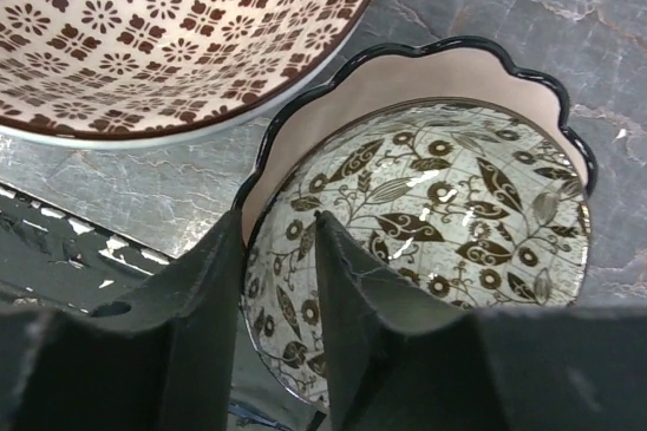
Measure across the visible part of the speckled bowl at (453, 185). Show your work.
Real size ≈ 12.8 cm
Edges: (247, 272), (571, 133)
Size in the image = √((571 − 247)² + (272 − 133)²) = 353 px
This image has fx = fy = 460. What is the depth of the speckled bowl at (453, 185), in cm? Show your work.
Depth = focal length × real size / size in the image = 460 × 12.8 / 353 = 16.7 cm
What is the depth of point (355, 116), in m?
0.16
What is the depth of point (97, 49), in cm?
11.8
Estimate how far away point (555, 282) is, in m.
0.16
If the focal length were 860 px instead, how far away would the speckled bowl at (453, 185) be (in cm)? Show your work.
Depth = focal length × real size / size in the image = 860 × 12.8 / 353 = 31.2 cm
